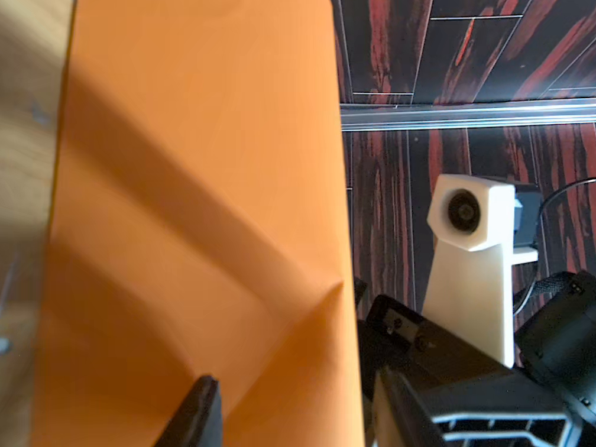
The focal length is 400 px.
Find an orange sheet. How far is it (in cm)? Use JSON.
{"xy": [197, 255], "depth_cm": 10.3}
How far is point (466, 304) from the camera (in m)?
0.193
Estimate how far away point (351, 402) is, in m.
0.101
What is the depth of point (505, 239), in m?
0.179
